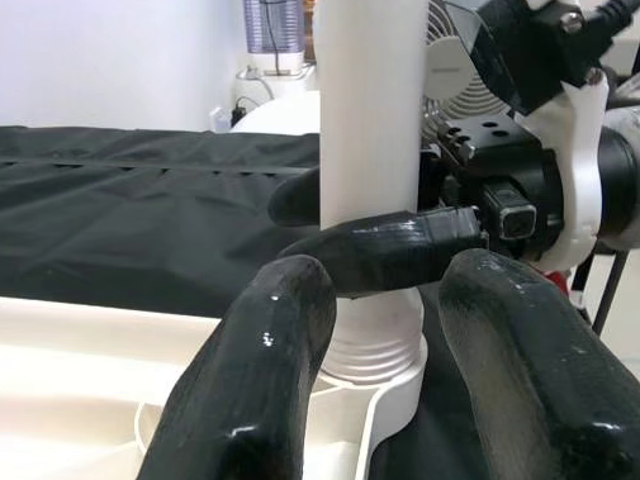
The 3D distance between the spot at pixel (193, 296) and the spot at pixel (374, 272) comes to 18.7 cm.
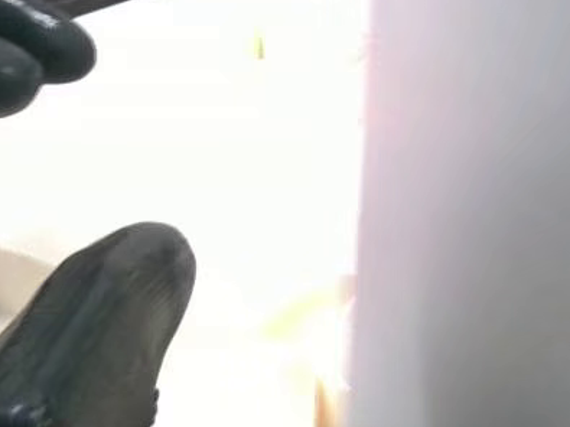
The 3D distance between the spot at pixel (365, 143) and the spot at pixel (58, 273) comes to 4.5 cm.
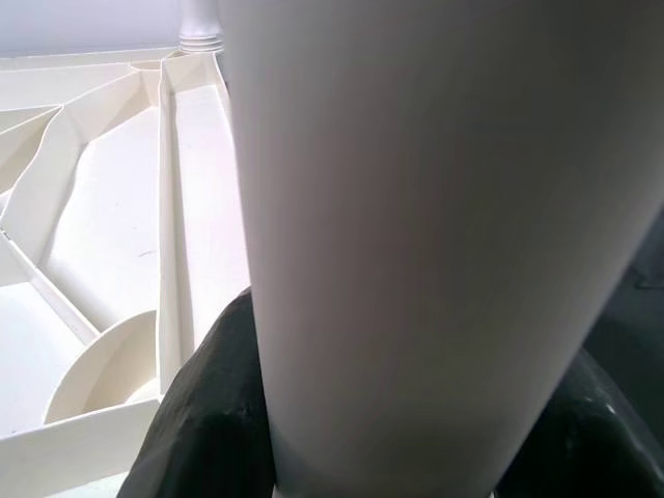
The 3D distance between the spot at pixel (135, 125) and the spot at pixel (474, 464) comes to 36.7 cm.
